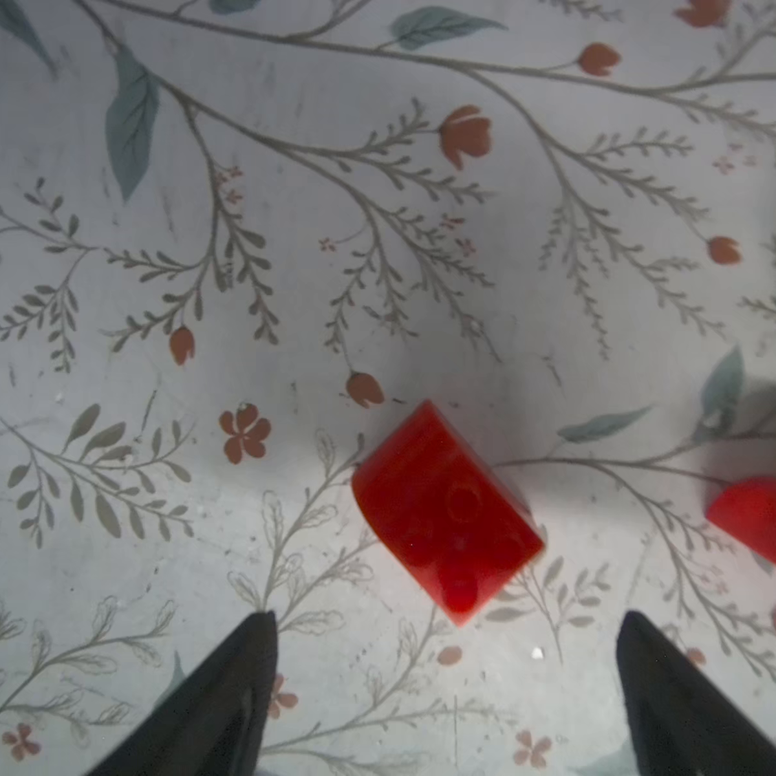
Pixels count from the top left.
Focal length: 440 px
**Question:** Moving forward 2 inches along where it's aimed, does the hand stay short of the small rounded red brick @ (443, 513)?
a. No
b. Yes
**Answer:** a

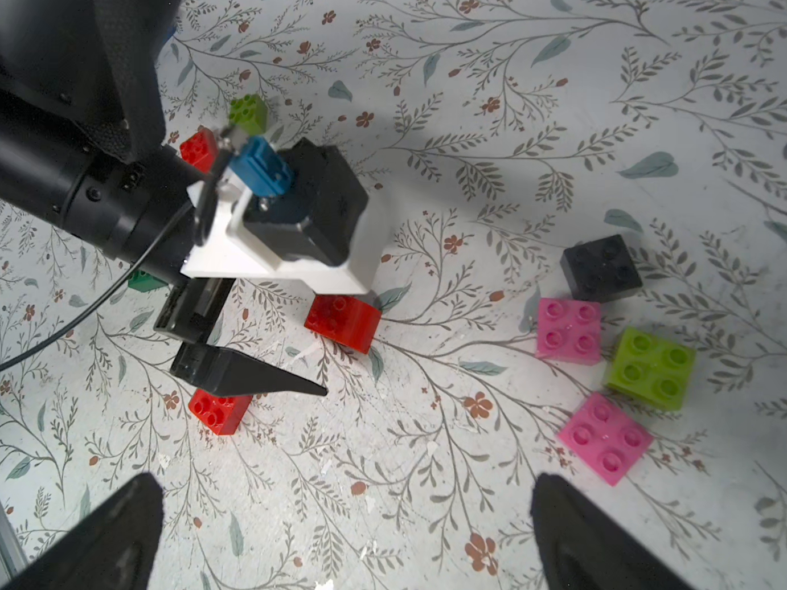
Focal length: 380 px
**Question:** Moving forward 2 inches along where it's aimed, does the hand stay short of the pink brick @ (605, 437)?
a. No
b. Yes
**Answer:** b

